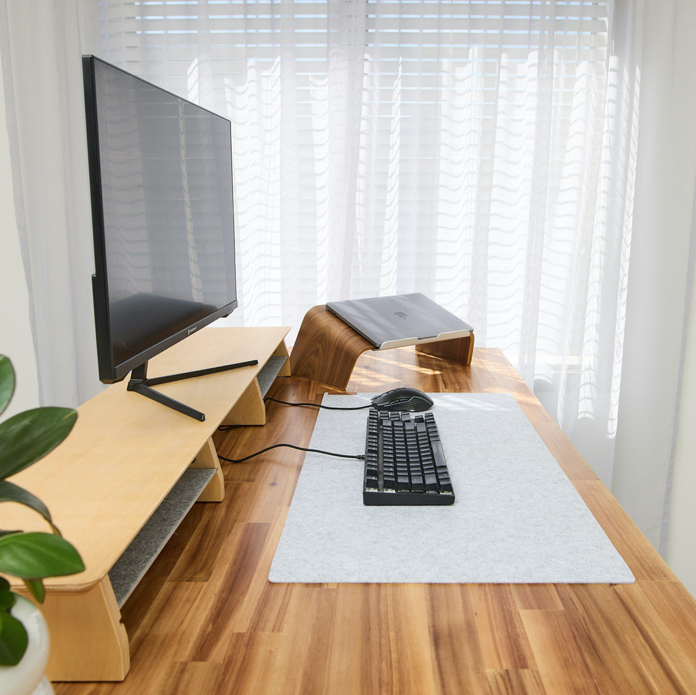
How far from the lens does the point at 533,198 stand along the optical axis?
7.41ft

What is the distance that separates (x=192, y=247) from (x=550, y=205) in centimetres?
162

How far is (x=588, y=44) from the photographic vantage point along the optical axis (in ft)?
7.09

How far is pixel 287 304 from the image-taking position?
2385 mm

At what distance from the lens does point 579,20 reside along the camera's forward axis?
2135 millimetres

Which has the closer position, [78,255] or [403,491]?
[403,491]

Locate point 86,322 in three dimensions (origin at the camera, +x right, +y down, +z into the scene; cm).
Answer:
(-104, -10, 233)

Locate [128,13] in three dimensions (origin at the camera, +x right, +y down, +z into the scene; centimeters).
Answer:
(-81, -124, 218)

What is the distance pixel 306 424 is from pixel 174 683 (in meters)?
0.67

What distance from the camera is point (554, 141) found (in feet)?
7.35

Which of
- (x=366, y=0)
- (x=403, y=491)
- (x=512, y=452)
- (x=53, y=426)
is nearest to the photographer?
(x=53, y=426)

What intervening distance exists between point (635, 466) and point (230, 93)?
2171 mm

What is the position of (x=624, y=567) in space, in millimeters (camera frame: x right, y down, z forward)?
(336, 267, 714)

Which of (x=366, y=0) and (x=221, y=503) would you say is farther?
(x=366, y=0)

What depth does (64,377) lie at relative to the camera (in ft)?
7.59

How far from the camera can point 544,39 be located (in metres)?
2.14

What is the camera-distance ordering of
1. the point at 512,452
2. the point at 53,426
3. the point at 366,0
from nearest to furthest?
the point at 53,426 < the point at 512,452 < the point at 366,0

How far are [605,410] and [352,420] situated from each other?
1.58 m

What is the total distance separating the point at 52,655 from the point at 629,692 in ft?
1.79

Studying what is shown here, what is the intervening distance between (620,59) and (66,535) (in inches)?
93.4

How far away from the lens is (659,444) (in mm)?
2318

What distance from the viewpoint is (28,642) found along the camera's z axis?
0.41m
